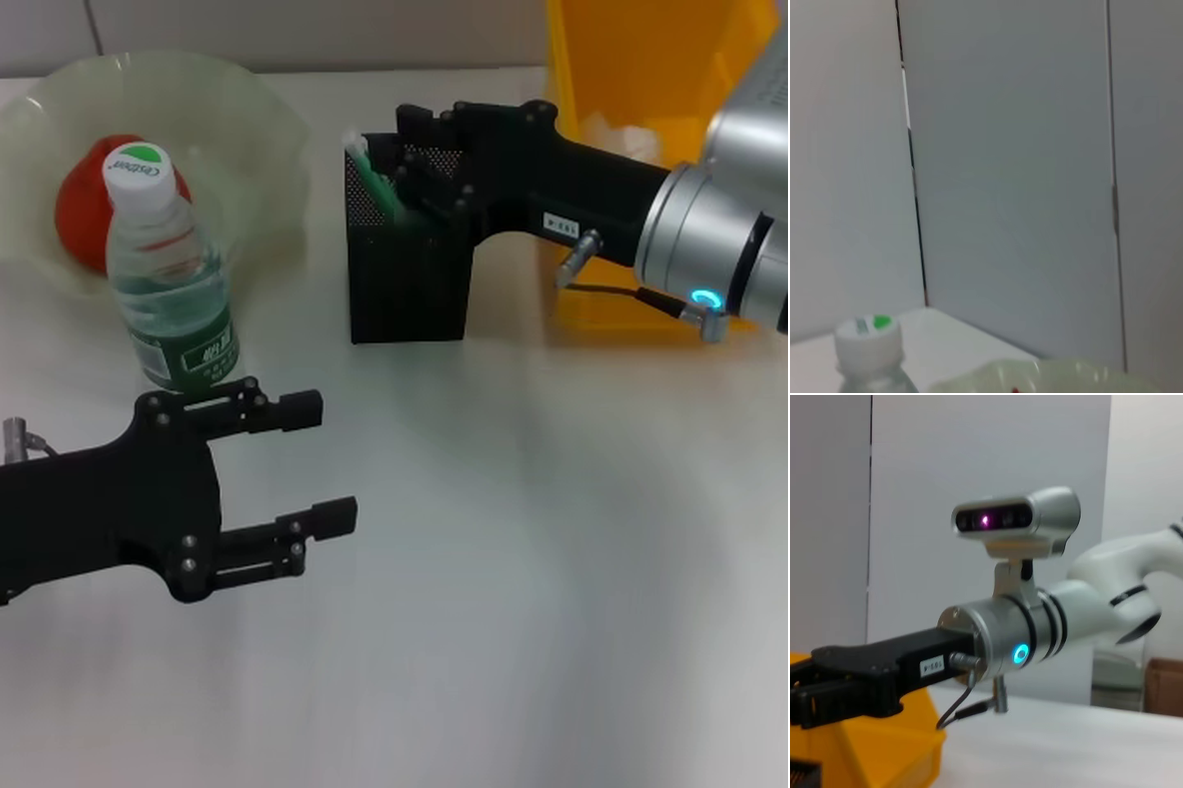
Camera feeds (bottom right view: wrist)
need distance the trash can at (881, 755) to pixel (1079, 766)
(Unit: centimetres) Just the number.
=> 22.9
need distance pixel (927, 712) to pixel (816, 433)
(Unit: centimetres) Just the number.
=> 45.4
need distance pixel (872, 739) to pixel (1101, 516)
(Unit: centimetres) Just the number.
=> 51.2
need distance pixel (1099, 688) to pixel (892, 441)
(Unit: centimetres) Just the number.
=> 189.6
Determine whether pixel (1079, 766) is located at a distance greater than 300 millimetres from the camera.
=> Yes
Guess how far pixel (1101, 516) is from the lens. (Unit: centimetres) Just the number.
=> 80.9
